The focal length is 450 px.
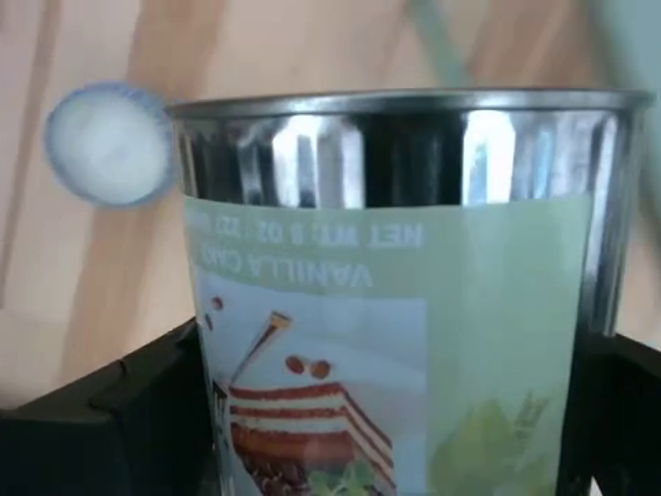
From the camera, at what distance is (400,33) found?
0.25 m

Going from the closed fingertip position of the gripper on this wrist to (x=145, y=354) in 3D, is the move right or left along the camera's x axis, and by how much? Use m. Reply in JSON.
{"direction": "left", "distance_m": 0.047}

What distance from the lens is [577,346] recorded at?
0.216 feet

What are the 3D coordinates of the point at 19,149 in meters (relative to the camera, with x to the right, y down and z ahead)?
(-0.172, -0.055, 0.253)

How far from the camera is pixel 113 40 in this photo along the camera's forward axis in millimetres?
240

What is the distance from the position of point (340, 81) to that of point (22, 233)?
20.7 cm

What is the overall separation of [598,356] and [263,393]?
53mm

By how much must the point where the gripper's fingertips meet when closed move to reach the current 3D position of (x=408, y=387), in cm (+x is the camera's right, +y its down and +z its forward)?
(-0.4, 0.0, -4.8)

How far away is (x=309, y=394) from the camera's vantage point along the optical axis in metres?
0.06

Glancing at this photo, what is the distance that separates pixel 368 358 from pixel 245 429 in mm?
25

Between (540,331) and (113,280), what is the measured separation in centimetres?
27.7

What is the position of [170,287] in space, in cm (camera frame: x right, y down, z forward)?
(-10.3, 2.5, 29.0)

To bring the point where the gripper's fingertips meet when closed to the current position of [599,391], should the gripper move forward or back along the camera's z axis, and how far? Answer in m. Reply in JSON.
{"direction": "back", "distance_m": 0.036}

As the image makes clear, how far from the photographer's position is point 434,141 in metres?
0.05

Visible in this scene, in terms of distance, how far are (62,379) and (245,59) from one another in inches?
9.46

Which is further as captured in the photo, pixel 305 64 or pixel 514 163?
pixel 305 64

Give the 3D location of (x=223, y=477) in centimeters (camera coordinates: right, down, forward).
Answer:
(-1.8, 4.0, 7.8)

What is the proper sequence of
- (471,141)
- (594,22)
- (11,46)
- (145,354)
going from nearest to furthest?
(471,141), (145,354), (11,46), (594,22)

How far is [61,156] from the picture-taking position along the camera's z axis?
0.24 meters

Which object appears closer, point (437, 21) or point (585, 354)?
point (585, 354)

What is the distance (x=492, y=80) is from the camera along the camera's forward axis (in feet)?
0.87

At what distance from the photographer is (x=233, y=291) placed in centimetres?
6.6

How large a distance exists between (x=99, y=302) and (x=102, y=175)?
96 millimetres

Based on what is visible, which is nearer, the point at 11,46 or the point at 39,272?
the point at 11,46

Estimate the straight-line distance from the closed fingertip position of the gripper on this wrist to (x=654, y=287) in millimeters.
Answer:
322

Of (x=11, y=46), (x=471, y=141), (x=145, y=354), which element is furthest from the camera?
(x=11, y=46)

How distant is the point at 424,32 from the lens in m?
0.25
